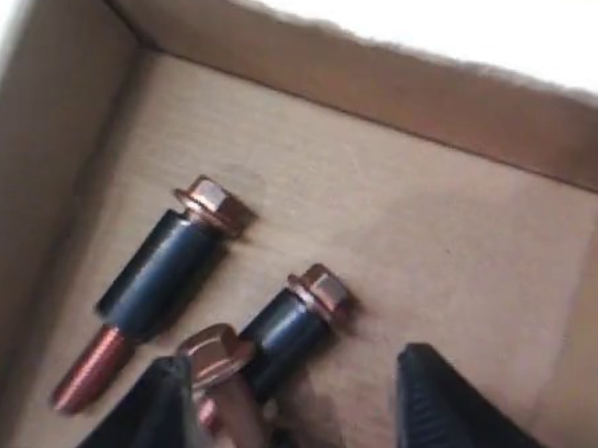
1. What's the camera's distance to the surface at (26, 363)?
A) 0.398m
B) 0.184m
B) 0.184m
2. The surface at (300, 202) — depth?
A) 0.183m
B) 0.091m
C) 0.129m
A) 0.183m
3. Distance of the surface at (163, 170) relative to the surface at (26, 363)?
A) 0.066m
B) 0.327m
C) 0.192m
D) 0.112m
A) 0.066m
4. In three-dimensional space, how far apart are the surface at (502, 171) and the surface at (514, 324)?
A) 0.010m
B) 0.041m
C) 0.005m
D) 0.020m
B) 0.041m
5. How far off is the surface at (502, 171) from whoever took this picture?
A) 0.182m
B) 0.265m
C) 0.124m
A) 0.182m
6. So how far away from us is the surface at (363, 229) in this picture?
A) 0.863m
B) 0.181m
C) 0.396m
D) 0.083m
B) 0.181m
